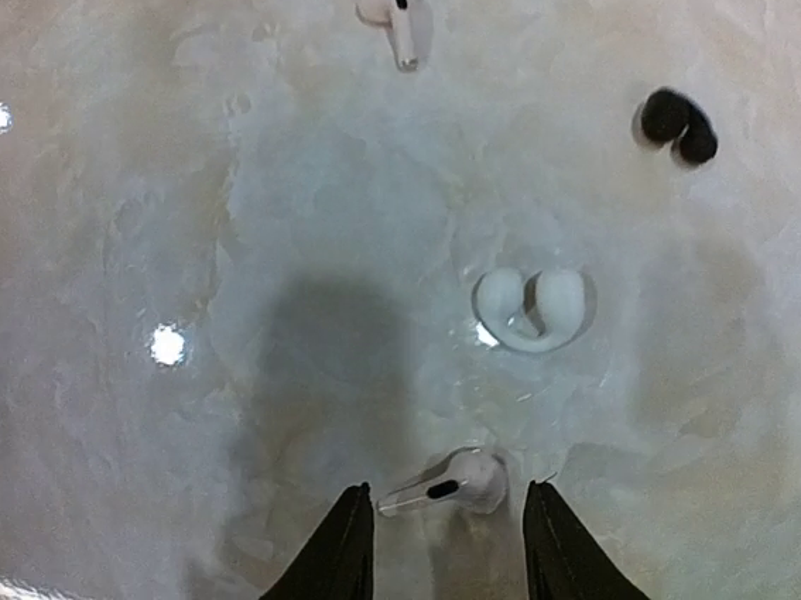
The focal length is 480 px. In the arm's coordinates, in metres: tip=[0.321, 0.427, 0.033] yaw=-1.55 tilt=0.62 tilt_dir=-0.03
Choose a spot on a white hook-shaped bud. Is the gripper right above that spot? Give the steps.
White hook-shaped bud: pixel (560, 302)
Going straight down, the gripper lands at: (446, 490)
Gap right in the image ~ 0.032 m
Gap up in the image ~ 0.046 m
Image right, in the arm's axes = (cos(yaw), sin(yaw)) = (cos(-1.55), sin(-1.55)) = (0.021, -1.000)
Image up, in the arm's axes = (-sin(yaw), cos(yaw)) = (1.000, 0.021)
Move = gap right * image right + gap up * image up = 0.032 * (0.021, -1.000) + 0.046 * (1.000, 0.021) = (0.047, -0.031) m
New position = tip + move = (0.321, 0.427) + (0.047, -0.031) = (0.368, 0.396) m
Length of the move = sqrt(0.047**2 + (-0.031)**2) = 0.056 m
Lined up (within 0.02 m)? 0.056 >= 0.02, so no
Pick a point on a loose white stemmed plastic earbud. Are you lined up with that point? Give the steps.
Loose white stemmed plastic earbud: pixel (455, 479)
Going straight down, the gripper lands at: (446, 490)
Gap right in the image ~ 0.002 m
Gap up in the image ~ 0.002 m
Image right, in the arm's axes = (cos(yaw), sin(yaw)) = (cos(-1.55), sin(-1.55)) = (0.021, -1.000)
Image up, in the arm's axes = (-sin(yaw), cos(yaw)) = (1.000, 0.021)
Move = gap right * image right + gap up * image up = 0.002 * (0.021, -1.000) + 0.002 * (1.000, 0.021) = (0.002, -0.002) m
New position = tip + move = (0.321, 0.427) + (0.002, -0.002) = (0.323, 0.425) m
Length of the move = sqrt(0.002**2 + (-0.002)**2) = 0.003 m
Lined up (within 0.02 m)? 0.003 < 0.02, so yes
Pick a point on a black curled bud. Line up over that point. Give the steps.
Black curled bud: pixel (677, 124)
Going straight down, the gripper lands at: (446, 490)
Gap right in the image ~ 0.070 m
Gap up in the image ~ 0.096 m
Image right, in the arm's axes = (cos(yaw), sin(yaw)) = (cos(-1.55), sin(-1.55)) = (0.021, -1.000)
Image up, in the arm's axes = (-sin(yaw), cos(yaw)) = (1.000, 0.021)
Move = gap right * image right + gap up * image up = 0.070 * (0.021, -1.000) + 0.096 * (1.000, 0.021) = (0.097, -0.068) m
New position = tip + move = (0.321, 0.427) + (0.097, -0.068) = (0.418, 0.359) m
Length of the move = sqrt(0.097**2 + (-0.068)**2) = 0.118 m
Lined up already (within 0.02 m)? 0.118 >= 0.02, so no
